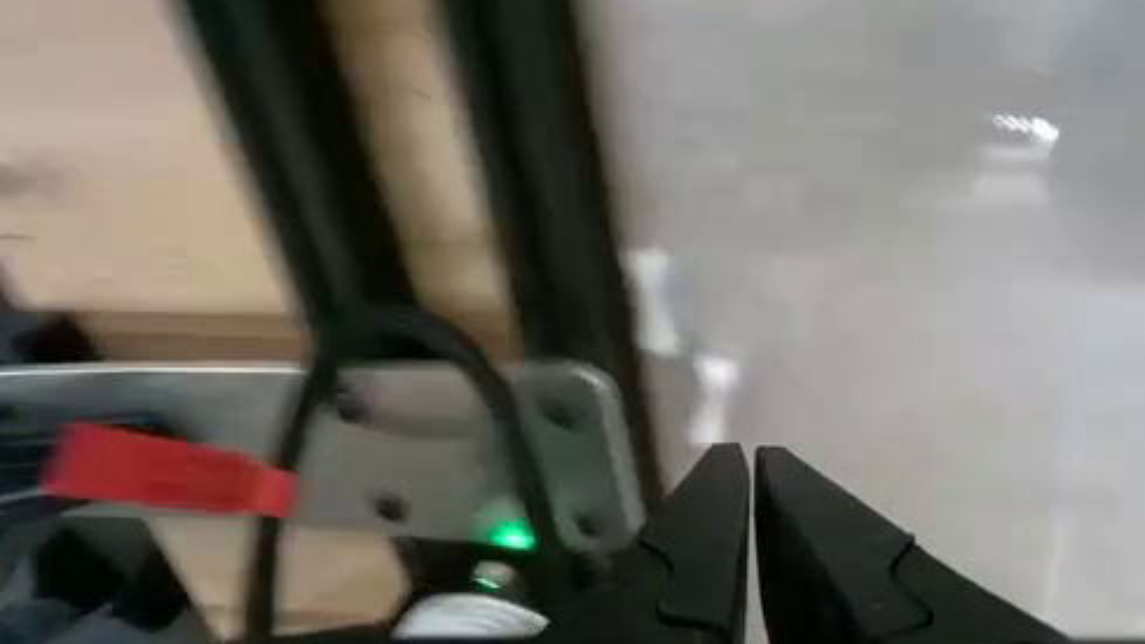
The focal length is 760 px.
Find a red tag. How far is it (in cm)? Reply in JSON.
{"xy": [120, 467], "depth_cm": 14.6}
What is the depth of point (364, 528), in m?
0.202
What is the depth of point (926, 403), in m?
0.173
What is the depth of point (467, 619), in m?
0.172
